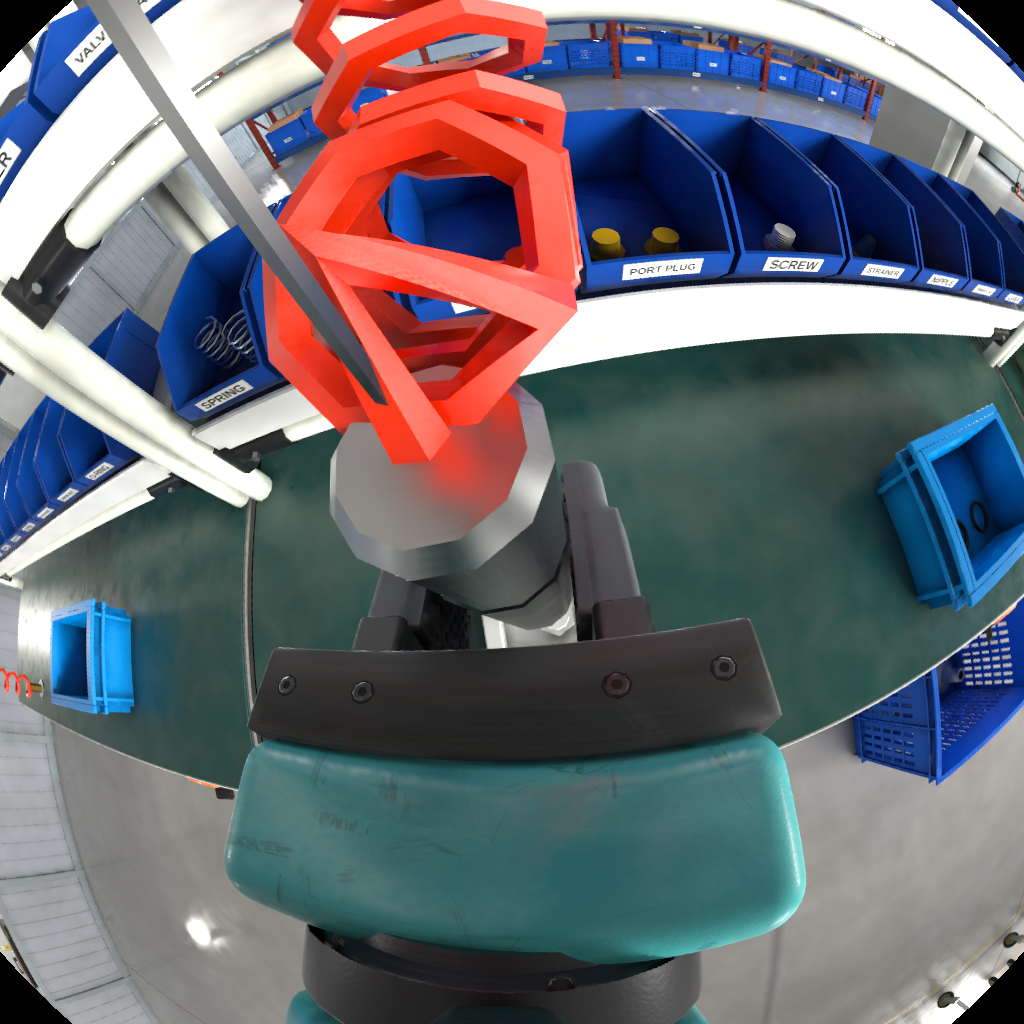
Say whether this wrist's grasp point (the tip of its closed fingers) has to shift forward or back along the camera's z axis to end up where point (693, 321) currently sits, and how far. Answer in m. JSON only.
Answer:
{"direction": "forward", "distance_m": 0.114}

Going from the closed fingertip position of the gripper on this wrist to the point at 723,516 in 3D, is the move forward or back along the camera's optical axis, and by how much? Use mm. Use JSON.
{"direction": "forward", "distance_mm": 154}

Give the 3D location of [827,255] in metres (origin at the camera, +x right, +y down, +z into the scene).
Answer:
(0.220, -0.179, 0.182)

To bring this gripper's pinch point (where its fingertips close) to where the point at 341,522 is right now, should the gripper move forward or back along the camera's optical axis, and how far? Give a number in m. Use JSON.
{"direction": "back", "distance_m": 0.082}

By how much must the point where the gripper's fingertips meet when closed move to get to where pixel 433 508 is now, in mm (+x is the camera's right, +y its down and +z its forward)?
(-10, -2, -85)

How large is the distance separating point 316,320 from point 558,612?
119 mm

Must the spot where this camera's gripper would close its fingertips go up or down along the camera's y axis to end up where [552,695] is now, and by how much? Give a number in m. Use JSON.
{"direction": "down", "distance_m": 0.027}

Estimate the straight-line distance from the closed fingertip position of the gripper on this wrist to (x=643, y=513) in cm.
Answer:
19.3

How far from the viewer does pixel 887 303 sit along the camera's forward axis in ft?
0.686

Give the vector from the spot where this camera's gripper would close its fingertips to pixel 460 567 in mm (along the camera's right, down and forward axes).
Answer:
(-7, 5, -86)

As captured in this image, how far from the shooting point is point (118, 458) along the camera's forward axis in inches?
9.98

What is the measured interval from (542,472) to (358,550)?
0.025 meters

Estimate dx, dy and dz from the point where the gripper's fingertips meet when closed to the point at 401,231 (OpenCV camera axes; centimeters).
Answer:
(-6.8, -17.1, 6.8)

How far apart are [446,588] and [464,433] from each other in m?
0.021

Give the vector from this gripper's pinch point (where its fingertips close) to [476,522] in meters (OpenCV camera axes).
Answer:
(-0.005, 0.000, -0.087)

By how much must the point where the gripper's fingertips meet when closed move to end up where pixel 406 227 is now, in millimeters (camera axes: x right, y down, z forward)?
(-70, -186, 82)

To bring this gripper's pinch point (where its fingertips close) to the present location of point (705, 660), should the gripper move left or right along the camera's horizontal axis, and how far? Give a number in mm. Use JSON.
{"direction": "right", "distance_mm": 30}

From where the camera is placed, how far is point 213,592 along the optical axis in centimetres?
34.2

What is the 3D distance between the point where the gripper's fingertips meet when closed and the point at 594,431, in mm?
218

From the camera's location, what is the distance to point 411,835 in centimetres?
4.3
